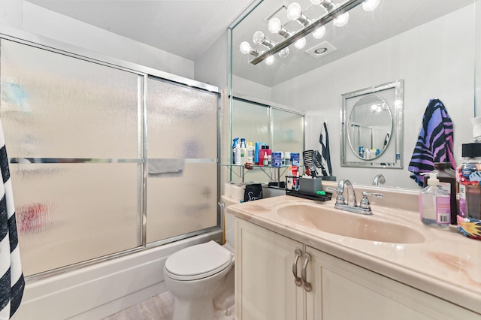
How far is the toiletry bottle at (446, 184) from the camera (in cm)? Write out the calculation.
Opposite edges: (423, 175), (456, 224)
Physical size ≈ 21.8 cm
Size in the image = √((456 - 423)² + (224 - 175)²) = 59 px
Focal length ≈ 190 px
Distance = focal length × physical size / size in the image = 190 × 21.8 / 59 = 70.2 cm
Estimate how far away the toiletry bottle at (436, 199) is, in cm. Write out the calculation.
Opposite edges: (434, 172), (436, 226)
Physical size ≈ 19.3 cm
Size in the image = √((436 - 434)² + (226 - 172)²) = 54 px
Distance = focal length × physical size / size in the image = 190 × 19.3 / 54 = 67.9 cm
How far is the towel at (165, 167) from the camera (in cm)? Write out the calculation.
Opposite edges: (147, 166), (184, 166)
Physical size ≈ 33.0 cm
Size in the image = 184 - 147 = 37 px
Distance = focal length × physical size / size in the image = 190 × 33.0 / 37 = 169.5 cm
